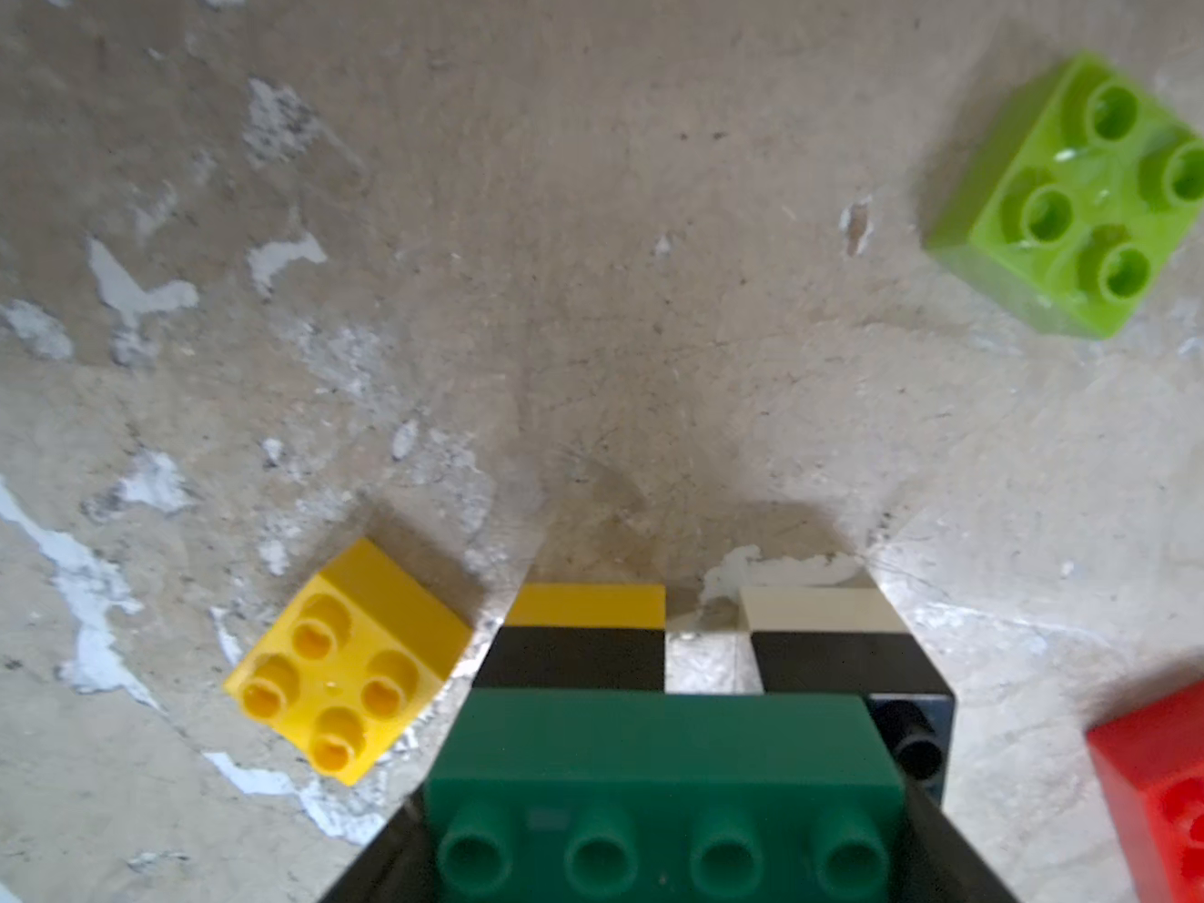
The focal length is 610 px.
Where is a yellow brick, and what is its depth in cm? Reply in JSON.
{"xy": [355, 656], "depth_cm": 11.8}
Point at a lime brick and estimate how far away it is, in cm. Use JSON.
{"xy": [1089, 183], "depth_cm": 10.1}
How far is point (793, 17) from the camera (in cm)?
11.2
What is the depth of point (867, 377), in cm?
12.7
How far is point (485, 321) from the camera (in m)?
0.123
